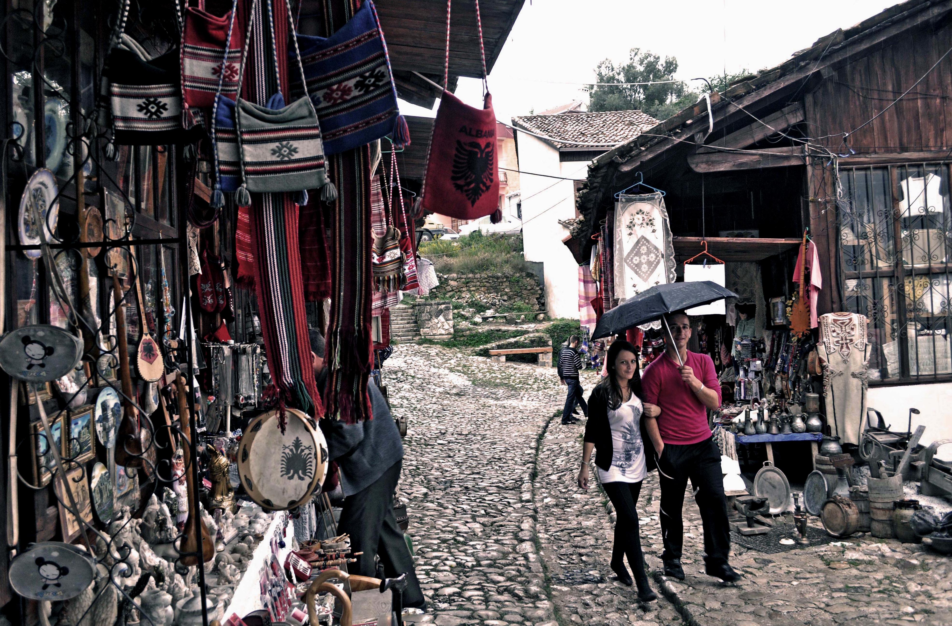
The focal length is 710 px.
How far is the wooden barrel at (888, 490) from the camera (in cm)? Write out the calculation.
Edge pixels: (867, 488), (903, 488)
Actual size ~ 31.1 cm
Size in the image = 903 - 867 = 36 px
Distance from the camera = focal length * actual size / size in the image = 710 * 31.1 / 36 = 613.4 cm
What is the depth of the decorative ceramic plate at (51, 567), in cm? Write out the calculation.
Edge pixels: (9, 571), (94, 571)
Actual size ~ 25.6 cm
Size in the image = 94 - 9 = 85 px
Distance from the camera = focal length * actual size / size in the image = 710 * 25.6 / 85 = 213.8 cm
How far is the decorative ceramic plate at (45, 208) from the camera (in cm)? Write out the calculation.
Edge pixels: (38, 168), (38, 257)
Actual size ~ 29.2 cm
Size in the image = 257 - 168 = 89 px
Distance from the camera = focal length * actual size / size in the image = 710 * 29.2 / 89 = 232.9 cm
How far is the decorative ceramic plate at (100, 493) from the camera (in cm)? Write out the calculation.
Edge pixels: (98, 461), (106, 524)
Actual size ~ 24.4 cm
Size in the image = sqrt((106 - 98)**2 + (524 - 461)**2) = 64 px
Distance from the camera = focal length * actual size / size in the image = 710 * 24.4 / 64 = 270.7 cm
